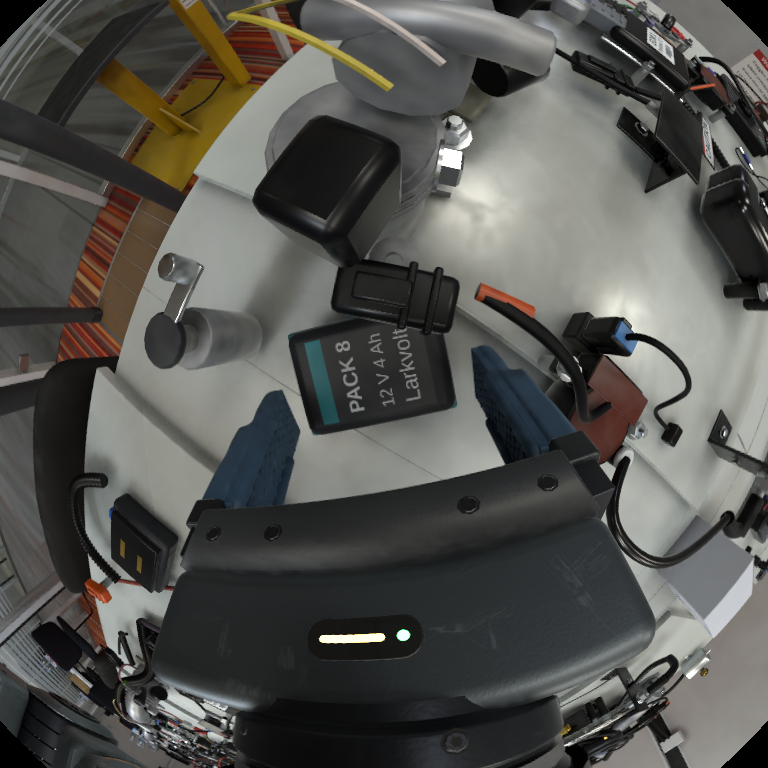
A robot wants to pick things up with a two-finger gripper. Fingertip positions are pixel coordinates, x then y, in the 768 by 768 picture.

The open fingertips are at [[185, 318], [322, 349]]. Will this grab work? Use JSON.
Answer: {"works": false, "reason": "finger_hits_object"}

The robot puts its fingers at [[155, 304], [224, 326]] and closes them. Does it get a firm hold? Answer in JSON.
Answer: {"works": true}

